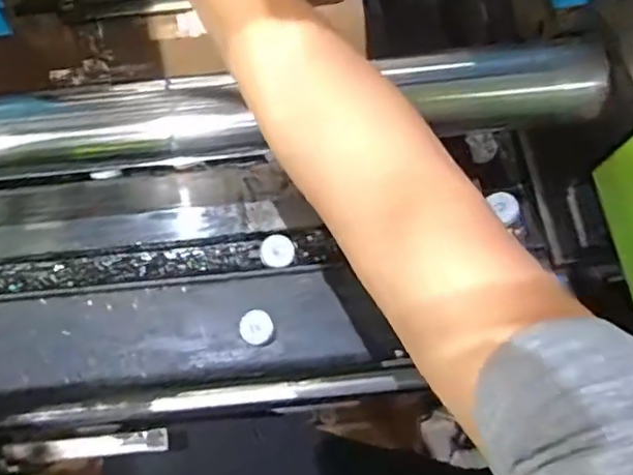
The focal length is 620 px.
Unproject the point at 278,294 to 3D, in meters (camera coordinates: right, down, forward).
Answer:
(-0.035, 0.050, 0.547)

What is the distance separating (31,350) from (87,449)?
126 millimetres

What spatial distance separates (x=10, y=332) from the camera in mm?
530

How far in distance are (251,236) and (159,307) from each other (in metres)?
0.105

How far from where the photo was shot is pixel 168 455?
53.3cm

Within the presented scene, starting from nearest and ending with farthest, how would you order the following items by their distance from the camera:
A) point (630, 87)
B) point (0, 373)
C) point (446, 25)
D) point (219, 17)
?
point (219, 17)
point (630, 87)
point (0, 373)
point (446, 25)

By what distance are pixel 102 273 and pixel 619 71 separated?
44.0 centimetres

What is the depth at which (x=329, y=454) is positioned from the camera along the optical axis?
541mm

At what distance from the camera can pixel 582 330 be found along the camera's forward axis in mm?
269

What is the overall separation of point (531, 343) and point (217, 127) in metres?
0.322

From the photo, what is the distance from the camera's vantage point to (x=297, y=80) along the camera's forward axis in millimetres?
354

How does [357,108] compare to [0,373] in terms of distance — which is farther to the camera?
[0,373]

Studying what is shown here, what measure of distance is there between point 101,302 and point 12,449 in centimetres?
14.5

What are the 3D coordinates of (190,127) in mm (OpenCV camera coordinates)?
(-106, -92, 511)

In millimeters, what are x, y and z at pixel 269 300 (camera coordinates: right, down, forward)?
(-43, 56, 546)

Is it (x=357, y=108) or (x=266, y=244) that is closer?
(x=357, y=108)

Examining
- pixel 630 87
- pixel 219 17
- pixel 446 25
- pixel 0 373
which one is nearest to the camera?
pixel 219 17

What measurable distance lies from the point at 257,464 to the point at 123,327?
0.167 m

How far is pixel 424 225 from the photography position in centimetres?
34.7

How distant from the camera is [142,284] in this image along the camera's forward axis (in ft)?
1.795

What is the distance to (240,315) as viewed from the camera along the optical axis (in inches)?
21.41

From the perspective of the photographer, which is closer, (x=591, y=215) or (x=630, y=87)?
(x=630, y=87)

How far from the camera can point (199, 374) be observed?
1.740ft
